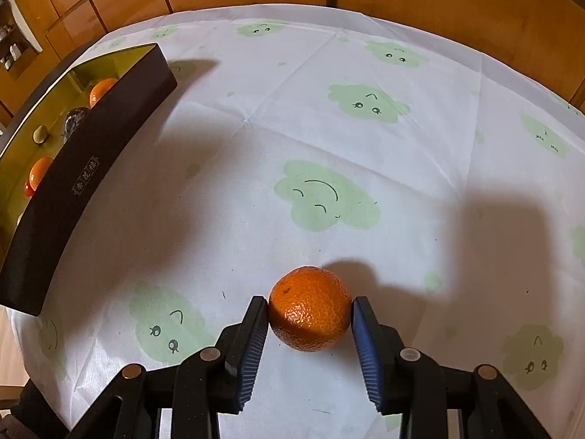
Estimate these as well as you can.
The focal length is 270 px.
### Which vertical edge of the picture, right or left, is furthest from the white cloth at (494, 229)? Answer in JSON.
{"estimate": "left"}

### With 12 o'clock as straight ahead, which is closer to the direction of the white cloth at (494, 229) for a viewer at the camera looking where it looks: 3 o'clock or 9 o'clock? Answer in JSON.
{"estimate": "3 o'clock"}

